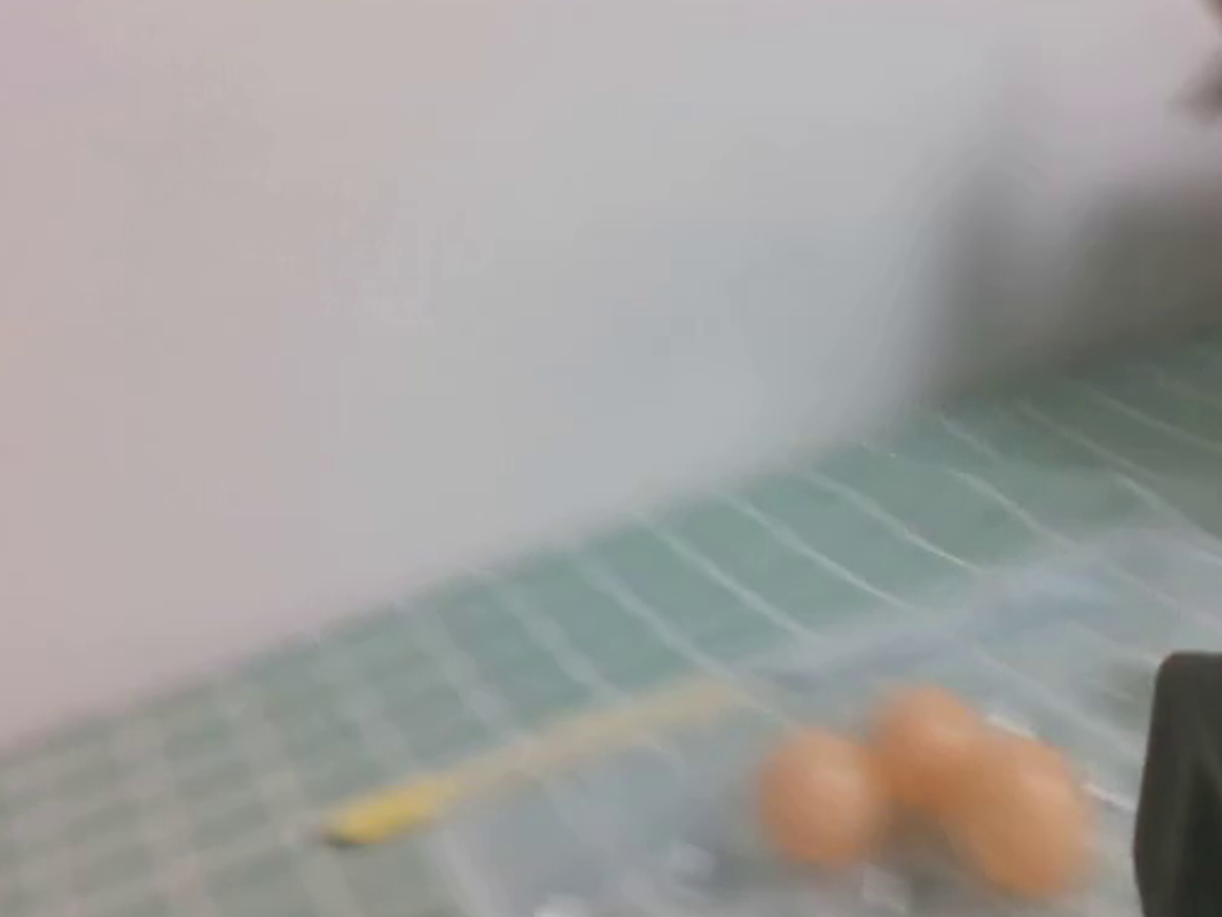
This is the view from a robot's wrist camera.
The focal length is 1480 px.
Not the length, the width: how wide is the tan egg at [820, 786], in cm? 4.3 cm
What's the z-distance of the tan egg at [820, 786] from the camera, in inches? 19.2 in from the camera.
